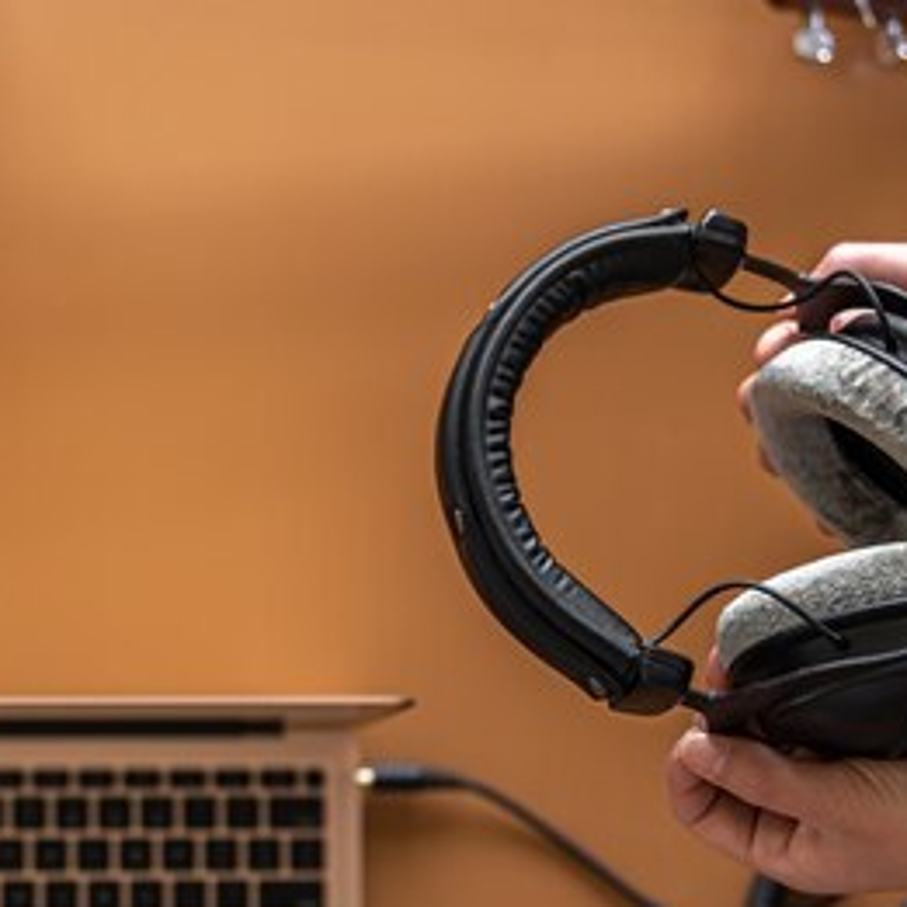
1. Give the depth of the headphone headband relative to the camera.
About 1.06 m
2. Give the depth of the laptop keyboard relative to the camera.
About 1.34 m
3. Give the depth of the headphone relative to the camera.
About 1.12 m
4. Give the depth of the headphone ear cup seen at (880, 648) relative to the camera.
About 1.05 m
